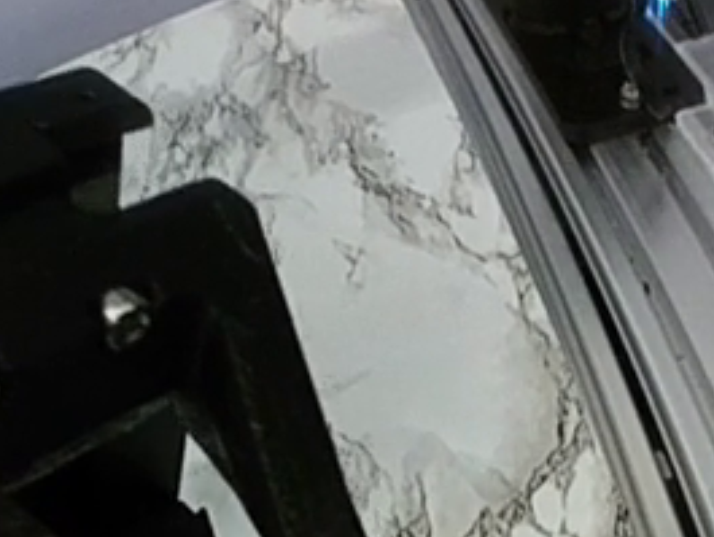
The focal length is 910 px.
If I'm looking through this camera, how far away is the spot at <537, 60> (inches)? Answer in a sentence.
From the viewpoint of this photo, the spot at <537, 60> is 16.9 in away.

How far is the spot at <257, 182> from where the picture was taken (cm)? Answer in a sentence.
Looking through the camera, the spot at <257, 182> is about 43.5 cm away.

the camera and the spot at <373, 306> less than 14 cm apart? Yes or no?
no

